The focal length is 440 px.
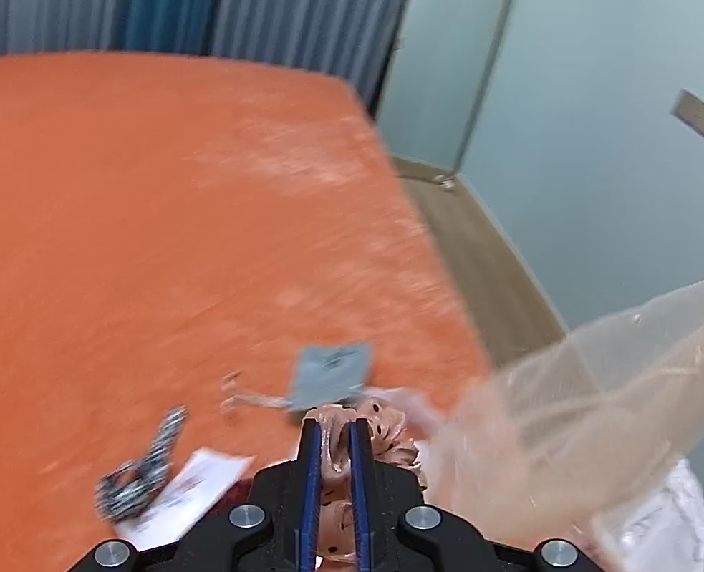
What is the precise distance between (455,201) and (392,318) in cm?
165.6

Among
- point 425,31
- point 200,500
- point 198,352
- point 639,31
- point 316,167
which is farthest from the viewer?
point 425,31

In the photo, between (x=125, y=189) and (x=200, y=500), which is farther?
(x=125, y=189)

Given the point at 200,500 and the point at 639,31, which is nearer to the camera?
the point at 200,500

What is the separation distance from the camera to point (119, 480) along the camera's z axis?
254 millimetres

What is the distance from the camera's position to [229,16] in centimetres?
156.2

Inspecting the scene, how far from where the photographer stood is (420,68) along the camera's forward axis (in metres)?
1.891

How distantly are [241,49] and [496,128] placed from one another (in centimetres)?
119.0

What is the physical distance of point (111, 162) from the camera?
639mm

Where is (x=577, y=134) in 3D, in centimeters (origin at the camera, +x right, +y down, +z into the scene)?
(81.0, -55.3, 137.3)

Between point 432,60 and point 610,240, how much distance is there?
120.7 centimetres

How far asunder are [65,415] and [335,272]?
0.364m

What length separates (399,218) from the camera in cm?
72.4

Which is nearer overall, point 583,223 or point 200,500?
point 200,500

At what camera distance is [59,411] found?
31.1cm

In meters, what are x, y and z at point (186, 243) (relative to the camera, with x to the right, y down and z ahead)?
(-0.209, -0.056, 0.530)

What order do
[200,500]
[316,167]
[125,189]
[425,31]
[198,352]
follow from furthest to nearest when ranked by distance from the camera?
[425,31]
[316,167]
[125,189]
[198,352]
[200,500]

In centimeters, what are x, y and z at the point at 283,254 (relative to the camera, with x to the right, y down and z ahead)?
(-8.8, -4.1, 56.2)

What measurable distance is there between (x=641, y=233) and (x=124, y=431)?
134.0 centimetres

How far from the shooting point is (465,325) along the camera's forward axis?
22.32 inches

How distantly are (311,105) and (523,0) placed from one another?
139.0 centimetres

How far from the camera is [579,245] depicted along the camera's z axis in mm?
1355

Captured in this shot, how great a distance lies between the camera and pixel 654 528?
41.6 cm
